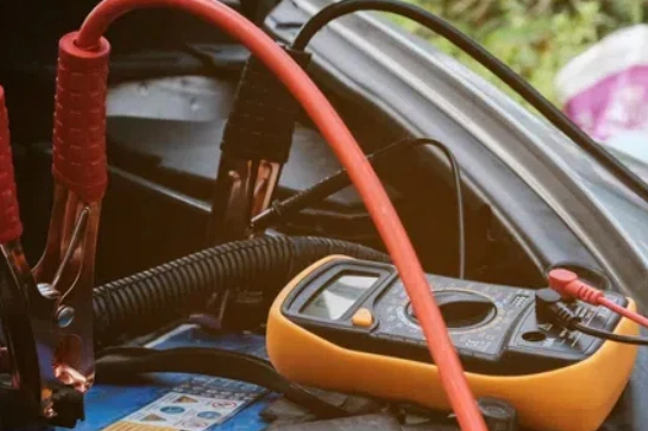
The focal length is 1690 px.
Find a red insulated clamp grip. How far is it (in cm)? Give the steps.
Pixel: (81, 118)
Endpoints: (78, 32), (81, 199)
Size in pixels = sqrt((81 - 78)^2 + (199 - 32)^2) = 167 px
True size ≈ 7.4 cm
Distance = focal length * true size / size in pixels = 1690 * 7.4 / 167 = 74.9 cm
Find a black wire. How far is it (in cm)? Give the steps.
Pixel: (210, 368)
Endpoints: (100, 351), (348, 413)
Size in pixels = sqrt((348 - 100)^2 + (413 - 351)^2) = 256 px
True size ≈ 13.5 cm
Distance = focal length * true size / size in pixels = 1690 * 13.5 / 256 = 89.1 cm
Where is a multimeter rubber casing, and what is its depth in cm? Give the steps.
Pixel: (485, 334)
Endpoints: (271, 316), (628, 375)
Size in pixels = sqrt((628 - 271)^2 + (375 - 316)^2) = 362 px
True size ≈ 16.9 cm
Distance = focal length * true size / size in pixels = 1690 * 16.9 / 362 = 78.9 cm
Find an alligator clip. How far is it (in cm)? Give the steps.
Pixel: (70, 241)
Endpoints: (52, 421), (63, 42)
Size in pixels = sqrt((63 - 52)^2 + (421 - 42)^2) = 379 px
True size ≈ 17.2 cm
Distance = focal length * true size / size in pixels = 1690 * 17.2 / 379 = 76.7 cm
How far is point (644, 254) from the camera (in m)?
0.889
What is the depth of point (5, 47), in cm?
103.1
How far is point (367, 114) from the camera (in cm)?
104.5
